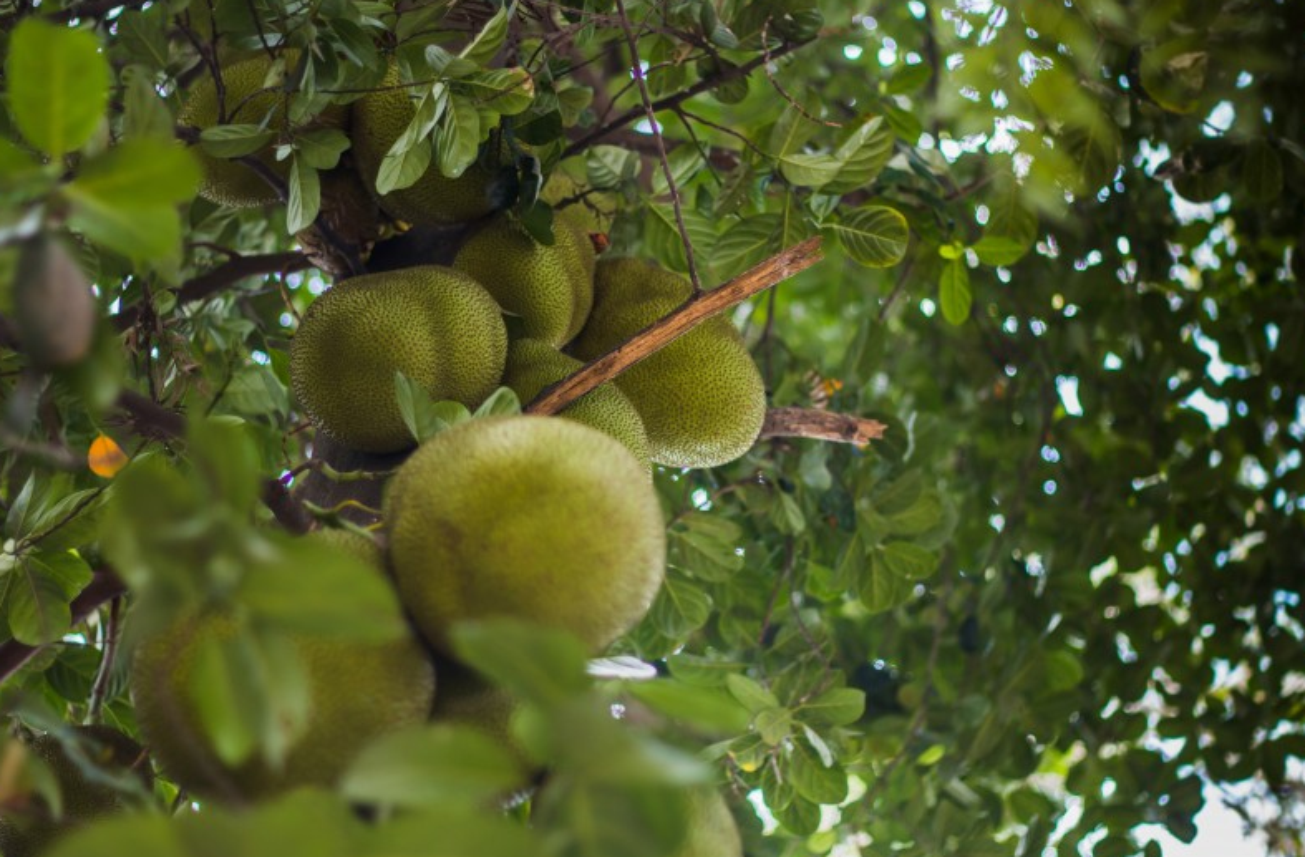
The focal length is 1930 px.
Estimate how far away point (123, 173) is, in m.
1.457
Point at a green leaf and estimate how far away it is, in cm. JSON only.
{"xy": [431, 769], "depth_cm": 133.7}
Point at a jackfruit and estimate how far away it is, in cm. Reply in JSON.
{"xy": [334, 700], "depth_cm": 166.2}
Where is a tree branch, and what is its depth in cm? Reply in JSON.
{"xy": [675, 325], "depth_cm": 229.3}
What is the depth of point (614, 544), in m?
1.732
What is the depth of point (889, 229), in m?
2.659
